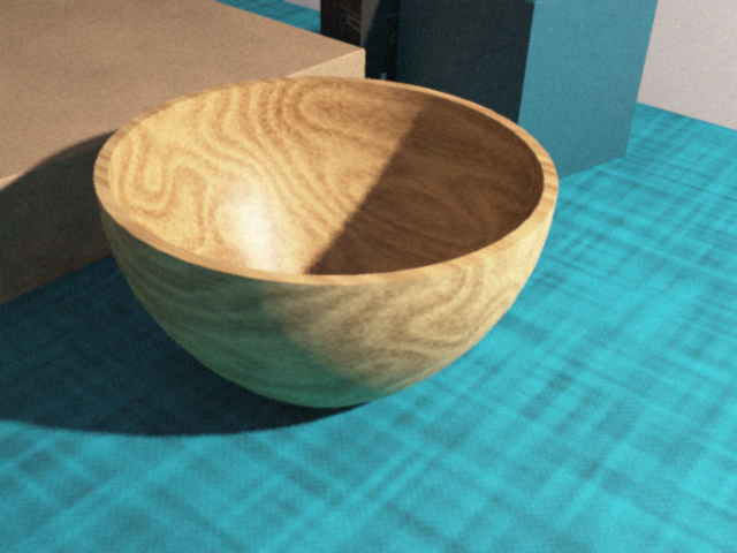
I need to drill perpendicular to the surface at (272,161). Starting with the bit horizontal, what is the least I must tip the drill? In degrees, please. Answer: 20
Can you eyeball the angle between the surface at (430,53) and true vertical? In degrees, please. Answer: 0
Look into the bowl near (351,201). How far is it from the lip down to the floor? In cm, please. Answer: 6.4
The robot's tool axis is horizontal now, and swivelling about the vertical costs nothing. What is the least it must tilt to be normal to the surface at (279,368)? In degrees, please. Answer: 24
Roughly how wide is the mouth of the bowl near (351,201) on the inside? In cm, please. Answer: 12.2
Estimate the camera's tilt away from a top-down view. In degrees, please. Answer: 57
